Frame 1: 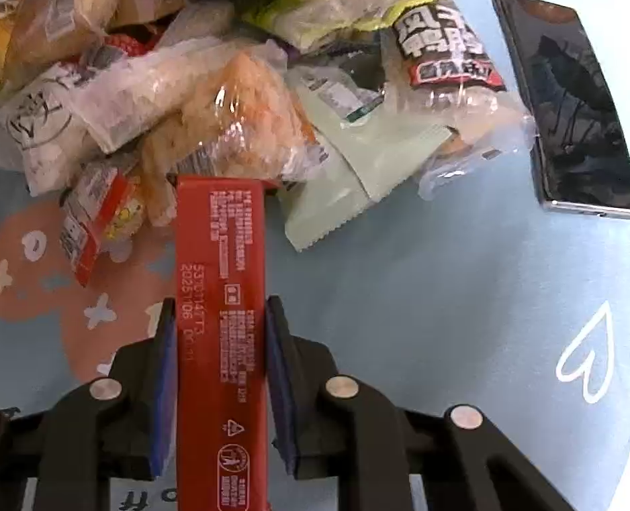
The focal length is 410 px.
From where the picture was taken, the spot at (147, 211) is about 17.5 cm away.
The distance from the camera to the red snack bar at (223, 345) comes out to 10.6 cm.
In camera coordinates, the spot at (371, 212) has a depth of 19.8 cm.
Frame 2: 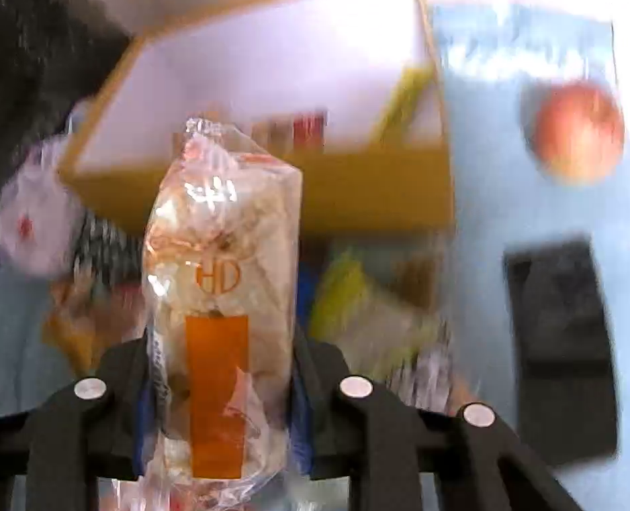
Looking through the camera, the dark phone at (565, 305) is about 25.0 cm away.
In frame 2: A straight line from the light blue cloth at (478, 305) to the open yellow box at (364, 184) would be 12.3 cm long.
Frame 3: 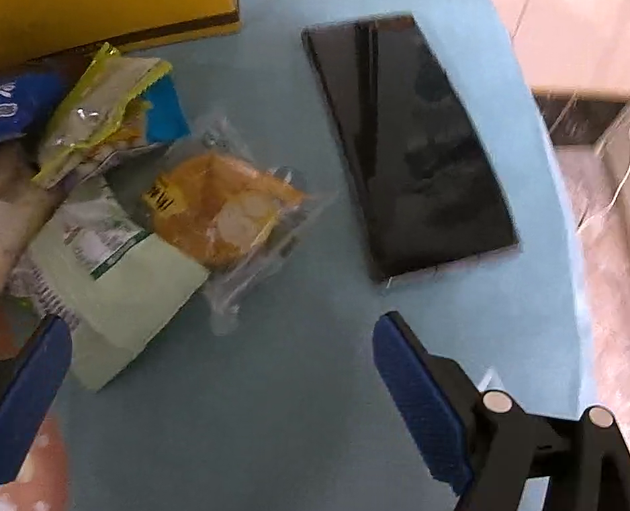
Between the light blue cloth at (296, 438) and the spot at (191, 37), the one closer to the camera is the light blue cloth at (296, 438).
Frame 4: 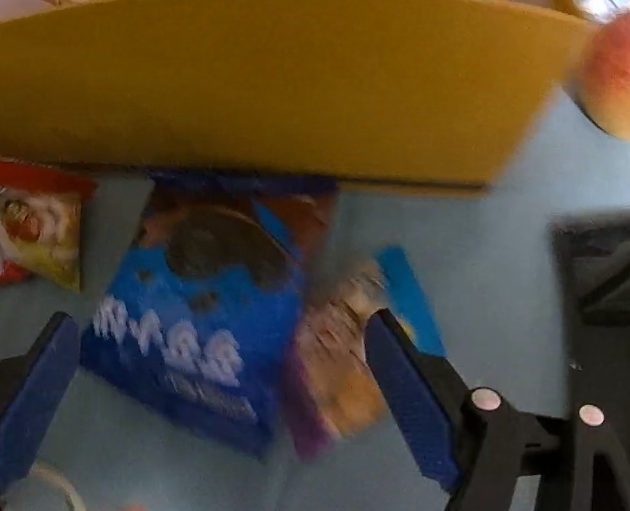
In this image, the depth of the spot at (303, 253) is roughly 16.3 cm.
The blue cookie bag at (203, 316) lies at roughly 13.9 cm from the camera.
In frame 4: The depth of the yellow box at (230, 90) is 13.5 cm.
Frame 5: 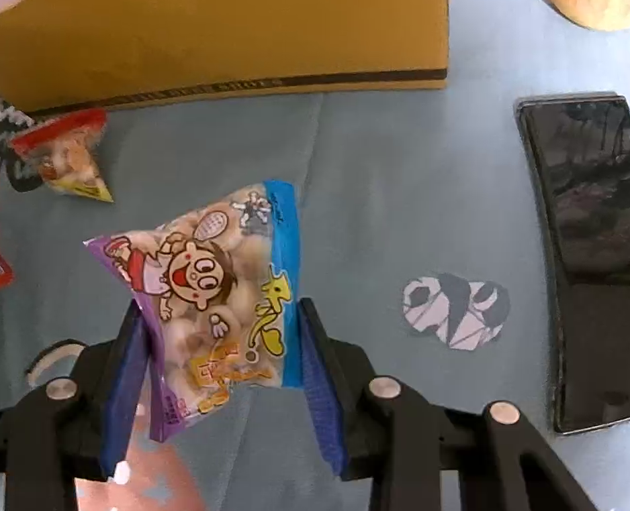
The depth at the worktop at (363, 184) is 20.3 cm.
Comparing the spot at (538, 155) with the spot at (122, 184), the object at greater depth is the spot at (122, 184).
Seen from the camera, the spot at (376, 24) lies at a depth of 16.1 cm.
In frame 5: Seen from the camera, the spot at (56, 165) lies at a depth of 21.8 cm.
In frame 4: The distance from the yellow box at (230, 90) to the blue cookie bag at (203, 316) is 8.0 cm.
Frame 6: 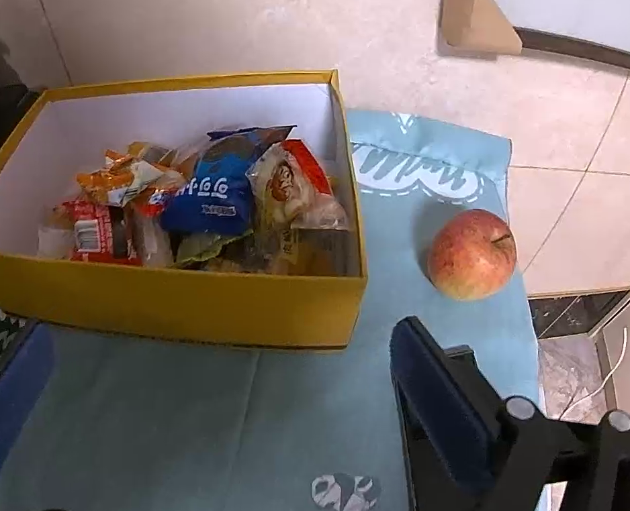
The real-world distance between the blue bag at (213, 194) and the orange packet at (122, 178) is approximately 7.9 cm.
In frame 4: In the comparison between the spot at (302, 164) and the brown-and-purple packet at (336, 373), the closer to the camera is the brown-and-purple packet at (336, 373).
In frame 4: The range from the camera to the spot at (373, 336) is 11.3 cm.
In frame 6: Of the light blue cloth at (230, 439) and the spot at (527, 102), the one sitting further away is the spot at (527, 102).
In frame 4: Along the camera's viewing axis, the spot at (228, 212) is 15.9 cm out.
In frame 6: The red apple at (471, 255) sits 31.1 cm from the camera.
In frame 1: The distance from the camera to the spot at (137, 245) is 19.6 cm.
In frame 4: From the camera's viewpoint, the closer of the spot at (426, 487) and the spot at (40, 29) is the spot at (40, 29).
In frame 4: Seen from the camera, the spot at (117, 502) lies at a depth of 15.5 cm.
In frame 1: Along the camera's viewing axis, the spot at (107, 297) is 19.0 cm out.
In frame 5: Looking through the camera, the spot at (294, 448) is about 18.0 cm away.
